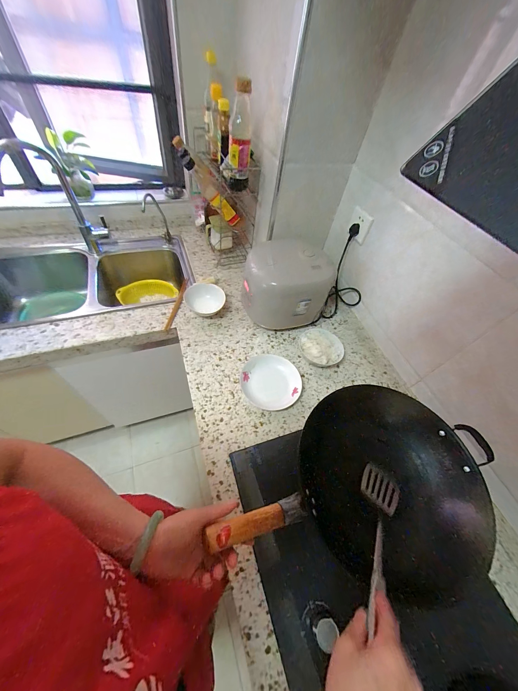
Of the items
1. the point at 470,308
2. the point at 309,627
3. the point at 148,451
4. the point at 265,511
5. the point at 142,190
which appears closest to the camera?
the point at 265,511

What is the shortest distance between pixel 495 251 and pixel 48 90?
4.457ft

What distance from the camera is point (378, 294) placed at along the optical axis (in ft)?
2.46

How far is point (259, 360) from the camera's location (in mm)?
733

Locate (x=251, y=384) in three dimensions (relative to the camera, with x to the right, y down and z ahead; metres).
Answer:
(-0.021, 0.110, 0.698)

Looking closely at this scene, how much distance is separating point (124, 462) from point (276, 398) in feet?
3.25

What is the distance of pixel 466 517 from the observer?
0.46m

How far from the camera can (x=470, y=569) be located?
41.8 cm

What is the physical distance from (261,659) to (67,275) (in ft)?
4.05

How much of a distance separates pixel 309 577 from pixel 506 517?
17.11 inches

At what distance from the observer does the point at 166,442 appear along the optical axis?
51.63 inches

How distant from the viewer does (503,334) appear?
487 millimetres

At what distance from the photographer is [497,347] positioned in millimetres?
503

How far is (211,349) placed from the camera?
75.8 cm

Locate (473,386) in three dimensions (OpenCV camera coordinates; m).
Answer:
(0.485, 0.093, 0.558)

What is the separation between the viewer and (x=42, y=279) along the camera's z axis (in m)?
0.96

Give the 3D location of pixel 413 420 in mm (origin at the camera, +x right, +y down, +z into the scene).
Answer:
(342, 165, 547)

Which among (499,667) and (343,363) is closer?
(499,667)

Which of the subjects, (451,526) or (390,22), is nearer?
(451,526)

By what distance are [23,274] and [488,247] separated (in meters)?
1.40

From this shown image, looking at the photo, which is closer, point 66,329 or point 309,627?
point 309,627

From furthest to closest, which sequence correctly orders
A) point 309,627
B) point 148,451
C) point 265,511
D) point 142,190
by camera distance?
point 148,451 > point 142,190 > point 309,627 > point 265,511

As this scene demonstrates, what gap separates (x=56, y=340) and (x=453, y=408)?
1074 mm
